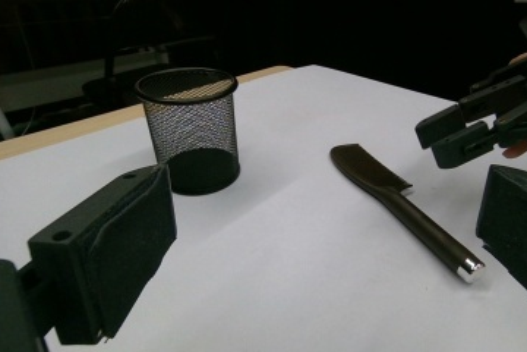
> How broad is the cup located at (195, 118) in cm?
Approx. 7.5 centimeters.
> Camera distance of the cup located at (195, 118) in cm?
Approx. 26.7 centimeters.
> What is the true length of the cup located at (195, 118), not its size in pixels in cm?
Approx. 12.7 centimeters.
